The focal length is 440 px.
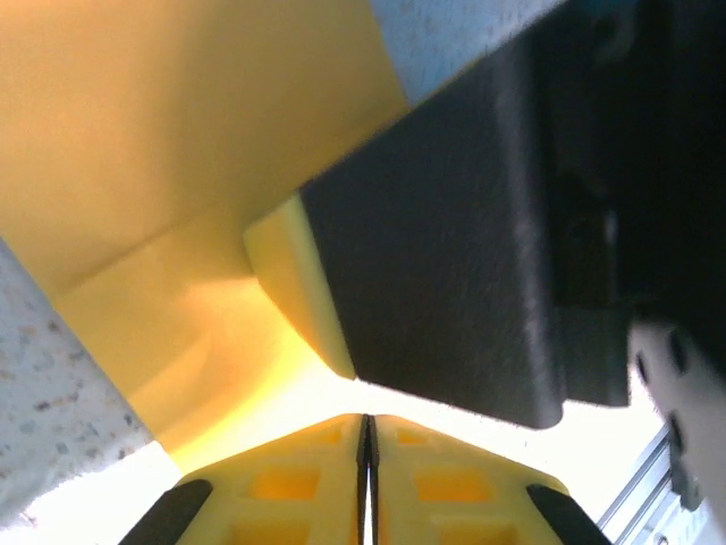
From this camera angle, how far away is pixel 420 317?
0.069 metres

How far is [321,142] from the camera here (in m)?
0.112

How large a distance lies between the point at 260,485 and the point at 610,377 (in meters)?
0.058

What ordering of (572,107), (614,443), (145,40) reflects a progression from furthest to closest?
(614,443)
(145,40)
(572,107)

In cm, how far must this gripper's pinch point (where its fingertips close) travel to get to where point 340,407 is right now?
3.7

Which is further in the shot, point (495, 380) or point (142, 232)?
point (142, 232)

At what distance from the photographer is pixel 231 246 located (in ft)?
0.340

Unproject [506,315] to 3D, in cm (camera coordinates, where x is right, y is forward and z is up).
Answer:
(2.1, 6.4, -0.6)

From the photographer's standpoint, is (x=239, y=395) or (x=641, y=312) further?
(x=239, y=395)

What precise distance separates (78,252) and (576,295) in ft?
0.300

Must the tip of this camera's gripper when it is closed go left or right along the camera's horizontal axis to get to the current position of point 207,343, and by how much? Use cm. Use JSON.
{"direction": "left", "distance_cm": 3.8}

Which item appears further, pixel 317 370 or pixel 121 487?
pixel 317 370

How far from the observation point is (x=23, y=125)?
79mm

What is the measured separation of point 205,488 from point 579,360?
0.197 feet

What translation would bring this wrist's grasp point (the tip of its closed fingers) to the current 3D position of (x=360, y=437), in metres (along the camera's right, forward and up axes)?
(-0.002, -0.017, 0.006)

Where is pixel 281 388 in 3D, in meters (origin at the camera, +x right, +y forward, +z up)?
(-0.021, 0.117, -0.031)

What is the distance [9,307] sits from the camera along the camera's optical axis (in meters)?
0.082

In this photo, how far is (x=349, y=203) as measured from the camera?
0.065 m

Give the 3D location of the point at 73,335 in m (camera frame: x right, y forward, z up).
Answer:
(-0.059, 0.089, -0.013)

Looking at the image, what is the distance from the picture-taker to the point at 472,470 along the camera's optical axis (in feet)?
0.218

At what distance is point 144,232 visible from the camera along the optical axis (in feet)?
0.305

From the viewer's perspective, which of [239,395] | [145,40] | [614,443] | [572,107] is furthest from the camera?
[614,443]

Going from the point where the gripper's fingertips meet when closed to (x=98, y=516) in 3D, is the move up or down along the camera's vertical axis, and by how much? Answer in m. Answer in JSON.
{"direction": "down", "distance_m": 0.020}

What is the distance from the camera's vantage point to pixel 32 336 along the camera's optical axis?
8.5cm

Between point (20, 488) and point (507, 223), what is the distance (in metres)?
0.105

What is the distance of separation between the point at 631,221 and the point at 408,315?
34 mm

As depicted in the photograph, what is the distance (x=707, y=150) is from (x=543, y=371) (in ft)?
0.119
